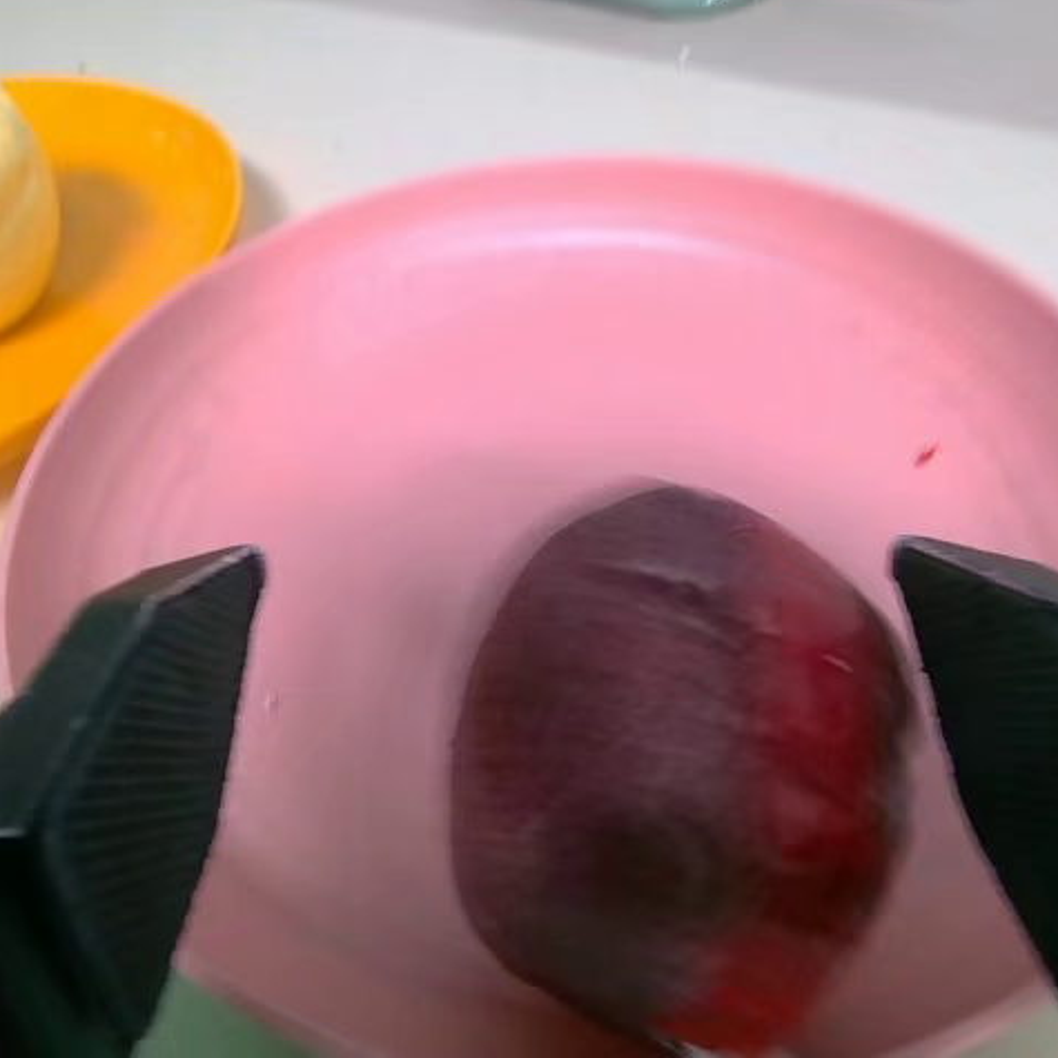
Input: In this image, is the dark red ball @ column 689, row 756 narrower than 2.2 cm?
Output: no
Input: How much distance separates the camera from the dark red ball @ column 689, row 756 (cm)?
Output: The dark red ball @ column 689, row 756 sits about 8.7 cm away.
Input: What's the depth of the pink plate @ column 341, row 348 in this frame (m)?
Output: Estimated at 0.198 m.
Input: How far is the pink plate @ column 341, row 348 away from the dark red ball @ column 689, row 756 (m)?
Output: It's about 0.137 m.
